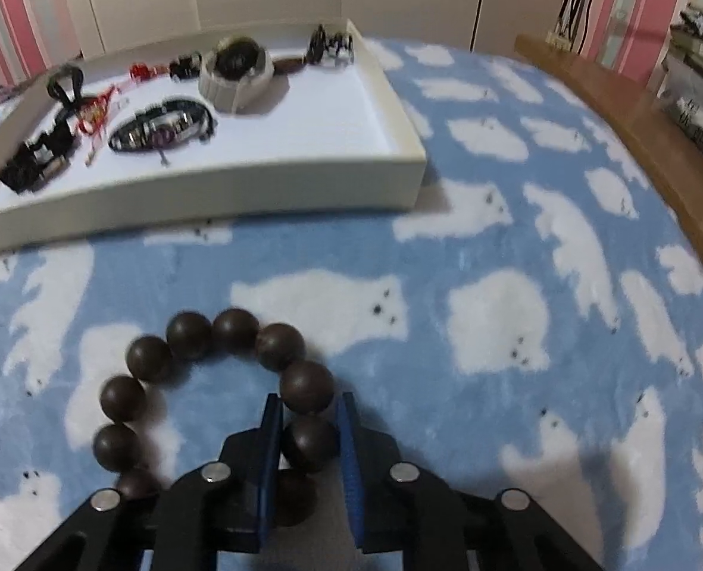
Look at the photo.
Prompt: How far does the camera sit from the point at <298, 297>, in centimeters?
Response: 15.9

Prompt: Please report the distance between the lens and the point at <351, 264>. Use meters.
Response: 0.172

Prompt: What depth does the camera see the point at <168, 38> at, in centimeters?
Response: 26.7

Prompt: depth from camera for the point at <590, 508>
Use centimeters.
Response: 11.4

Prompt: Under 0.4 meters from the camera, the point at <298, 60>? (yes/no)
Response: yes

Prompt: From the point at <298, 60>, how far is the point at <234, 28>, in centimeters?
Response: 8.1

